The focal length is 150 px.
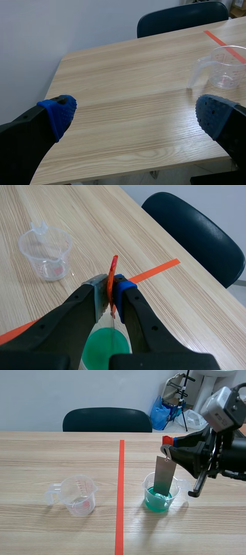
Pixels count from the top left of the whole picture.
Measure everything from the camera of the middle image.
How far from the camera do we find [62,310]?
0.074 m

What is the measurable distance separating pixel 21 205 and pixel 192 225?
1.828ft

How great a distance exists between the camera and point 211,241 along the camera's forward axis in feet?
1.580

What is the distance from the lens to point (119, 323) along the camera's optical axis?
0.311 meters

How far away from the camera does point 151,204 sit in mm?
584

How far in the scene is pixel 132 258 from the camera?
1.408 feet

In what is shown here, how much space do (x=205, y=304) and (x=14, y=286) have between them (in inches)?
17.72

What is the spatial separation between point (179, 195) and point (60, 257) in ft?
2.668

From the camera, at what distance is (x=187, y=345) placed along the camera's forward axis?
316 mm

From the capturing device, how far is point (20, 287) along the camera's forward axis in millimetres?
312

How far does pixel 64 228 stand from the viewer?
44.0 cm

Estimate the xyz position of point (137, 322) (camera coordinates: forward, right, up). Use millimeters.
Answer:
(72, 6, -22)

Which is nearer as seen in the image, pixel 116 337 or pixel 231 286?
pixel 116 337

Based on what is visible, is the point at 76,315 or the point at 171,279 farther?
the point at 171,279

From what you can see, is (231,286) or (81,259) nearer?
(81,259)

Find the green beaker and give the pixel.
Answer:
(106, 347)

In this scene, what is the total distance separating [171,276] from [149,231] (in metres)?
0.191

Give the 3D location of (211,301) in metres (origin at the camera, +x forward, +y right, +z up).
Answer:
(0.399, 0.231, -0.065)
